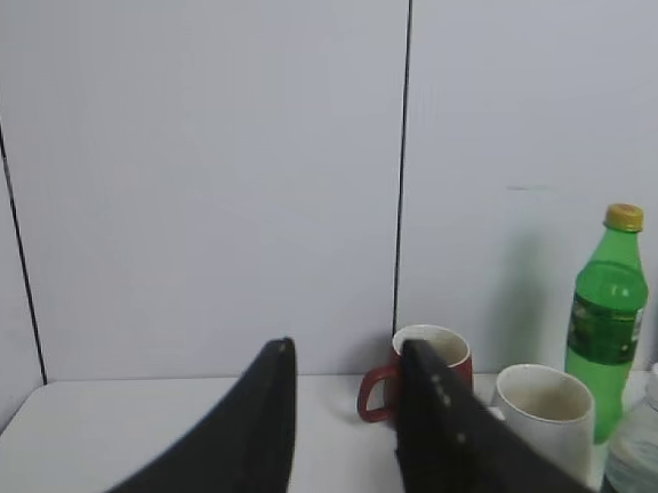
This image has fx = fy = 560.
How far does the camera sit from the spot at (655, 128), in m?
0.589
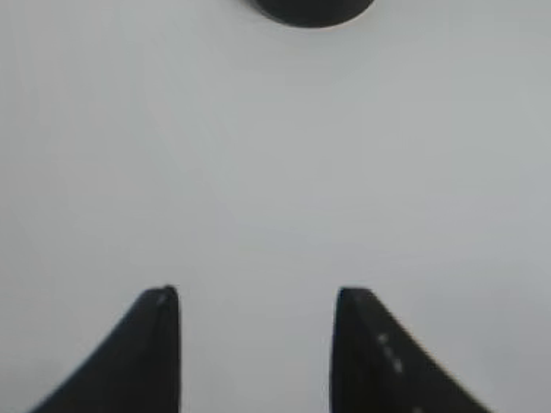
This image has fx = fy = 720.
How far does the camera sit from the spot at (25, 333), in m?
0.356
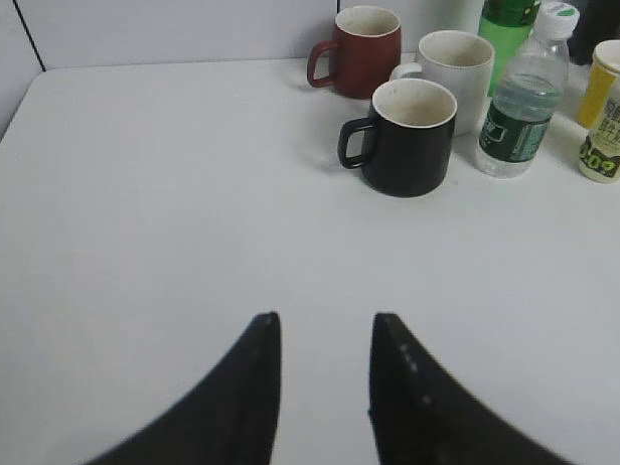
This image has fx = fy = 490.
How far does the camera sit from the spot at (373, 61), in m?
0.577
